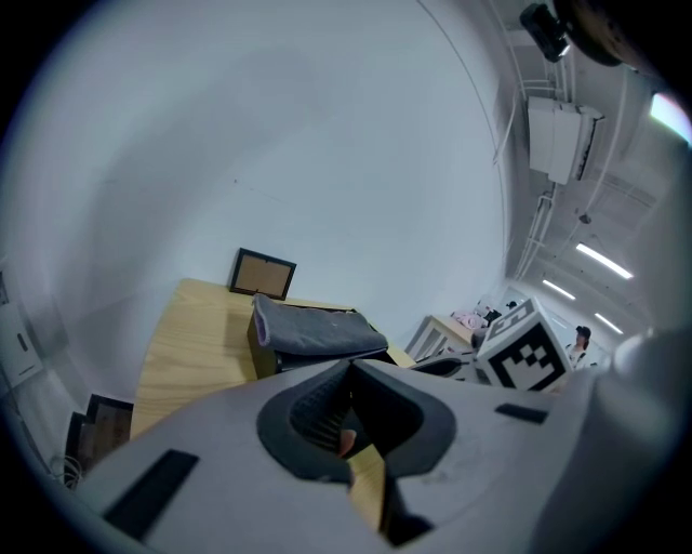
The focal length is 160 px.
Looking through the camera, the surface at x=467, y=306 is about 203.8 cm away.
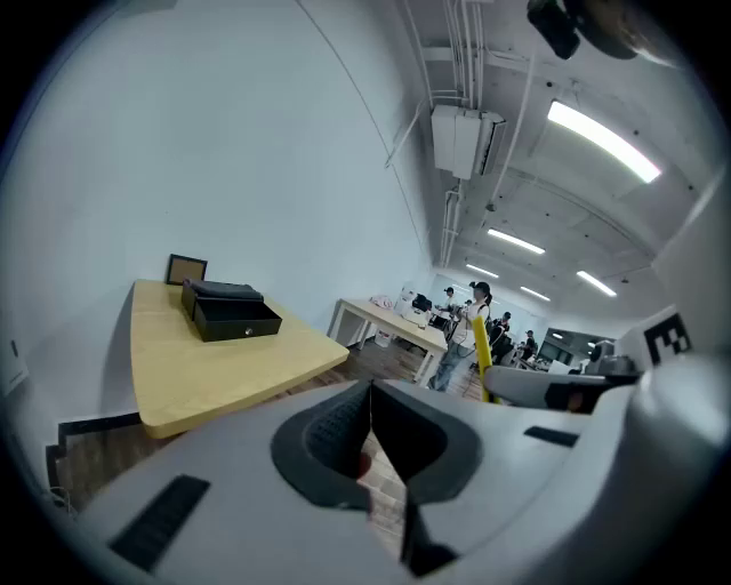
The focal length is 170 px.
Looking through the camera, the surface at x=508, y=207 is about 289.0 cm away.
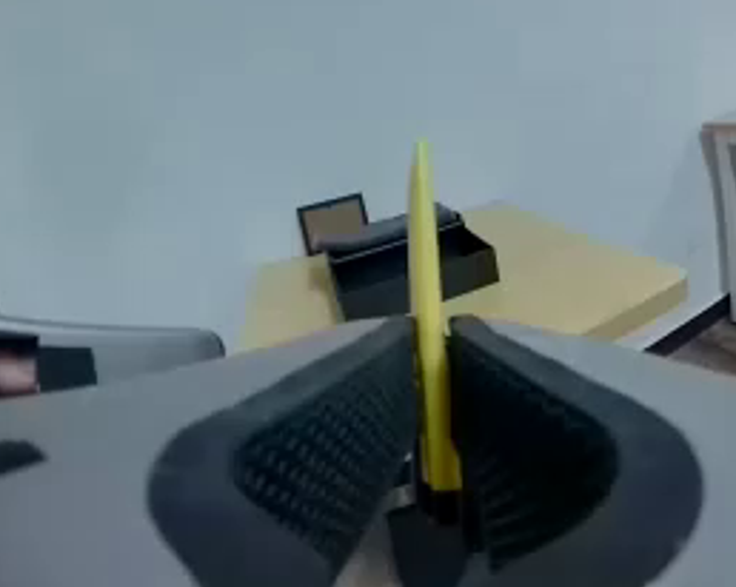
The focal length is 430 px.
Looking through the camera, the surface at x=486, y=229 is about 87.5 cm away.
